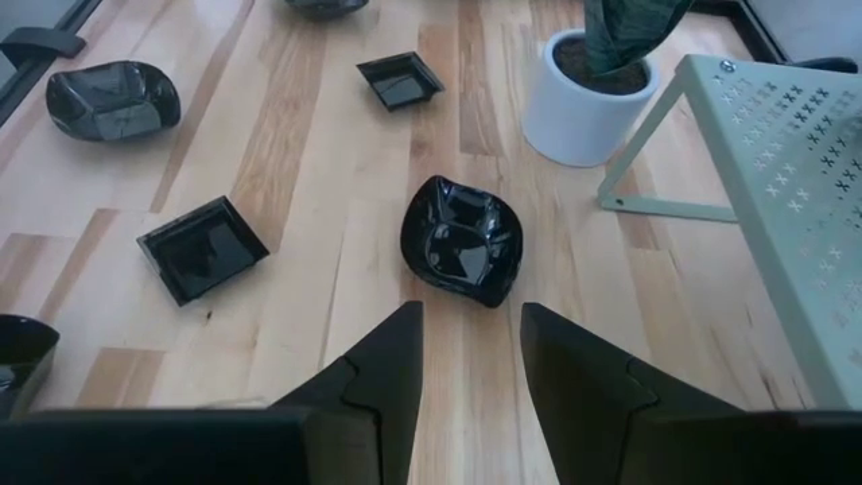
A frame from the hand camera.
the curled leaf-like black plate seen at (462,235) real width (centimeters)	8.6
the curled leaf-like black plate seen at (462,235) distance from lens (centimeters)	31.3
